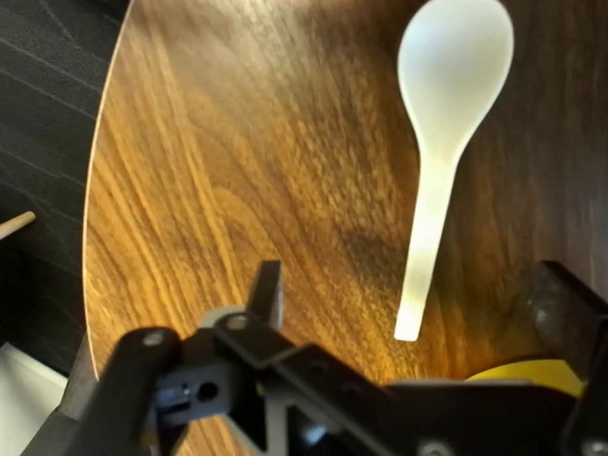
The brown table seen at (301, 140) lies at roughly 7 inches from the camera.
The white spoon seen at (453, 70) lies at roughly 6 inches from the camera.
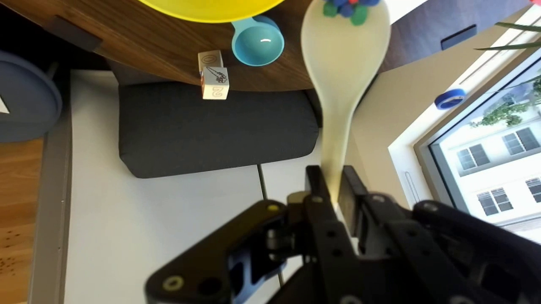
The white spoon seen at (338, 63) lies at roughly 6 inches from the camera.
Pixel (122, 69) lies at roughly 55 inches from the camera.
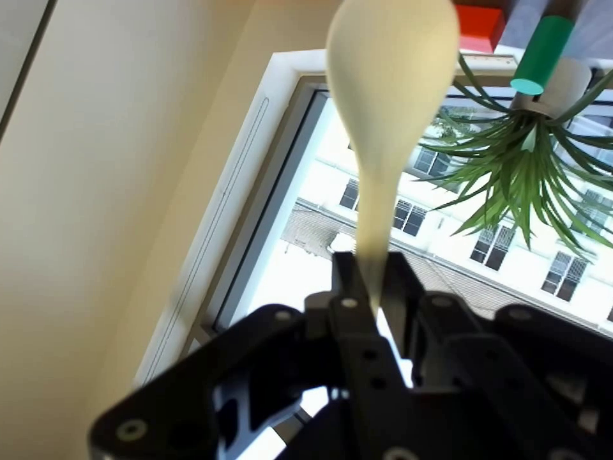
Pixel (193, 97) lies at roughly 65 inches from the camera.
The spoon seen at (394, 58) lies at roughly 6 inches from the camera.
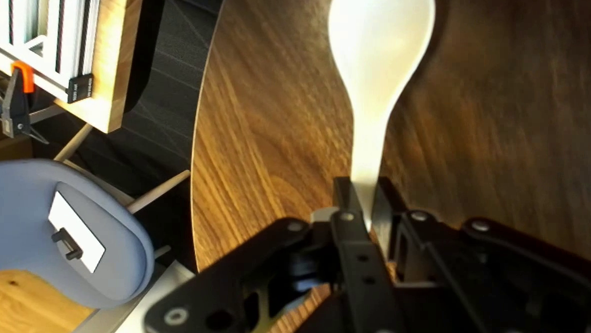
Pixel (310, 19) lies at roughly 7 inches from the camera.
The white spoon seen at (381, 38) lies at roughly 6 inches from the camera.
